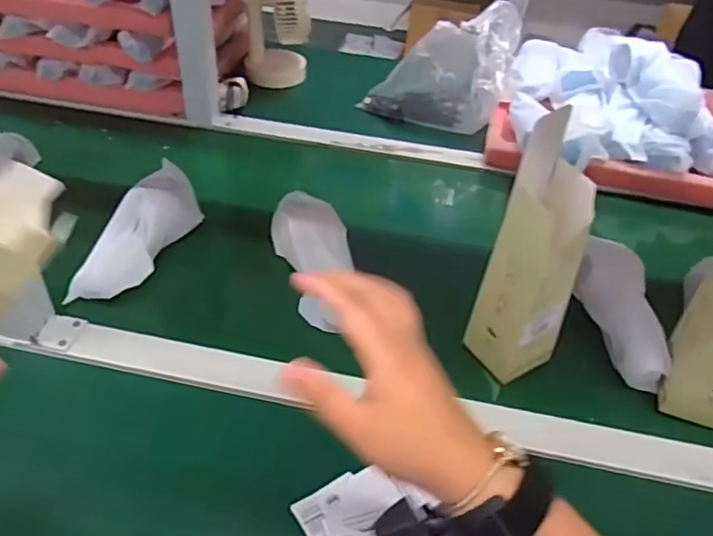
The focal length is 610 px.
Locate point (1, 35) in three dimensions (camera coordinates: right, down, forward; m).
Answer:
(-0.508, -0.332, 0.870)

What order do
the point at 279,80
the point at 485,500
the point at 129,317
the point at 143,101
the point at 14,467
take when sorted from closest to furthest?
1. the point at 485,500
2. the point at 14,467
3. the point at 129,317
4. the point at 143,101
5. the point at 279,80

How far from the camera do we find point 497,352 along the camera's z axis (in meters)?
0.551

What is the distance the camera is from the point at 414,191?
3.374ft

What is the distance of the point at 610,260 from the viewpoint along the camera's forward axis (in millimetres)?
608

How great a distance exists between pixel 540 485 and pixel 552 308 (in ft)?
0.759

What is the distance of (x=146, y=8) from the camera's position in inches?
31.67

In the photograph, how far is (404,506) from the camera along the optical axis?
1.156ft

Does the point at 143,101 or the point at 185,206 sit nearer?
the point at 185,206

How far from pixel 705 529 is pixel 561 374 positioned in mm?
203

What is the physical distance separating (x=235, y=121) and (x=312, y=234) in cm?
35.8

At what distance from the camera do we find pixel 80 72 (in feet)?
2.929

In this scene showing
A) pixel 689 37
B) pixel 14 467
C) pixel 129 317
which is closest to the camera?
pixel 14 467

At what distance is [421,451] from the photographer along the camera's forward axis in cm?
31.0

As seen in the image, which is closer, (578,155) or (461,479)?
(461,479)

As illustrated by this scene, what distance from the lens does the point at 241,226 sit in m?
1.073

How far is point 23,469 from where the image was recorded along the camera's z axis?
1.722 feet

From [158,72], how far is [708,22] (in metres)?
0.989

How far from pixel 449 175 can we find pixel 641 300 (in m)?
0.445

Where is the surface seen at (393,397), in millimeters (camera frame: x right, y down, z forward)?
(20, 68, 315)

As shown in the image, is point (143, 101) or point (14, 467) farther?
point (143, 101)

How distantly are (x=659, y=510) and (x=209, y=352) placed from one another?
1.680ft

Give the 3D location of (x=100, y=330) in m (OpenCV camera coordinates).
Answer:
(-0.246, 0.060, 0.577)
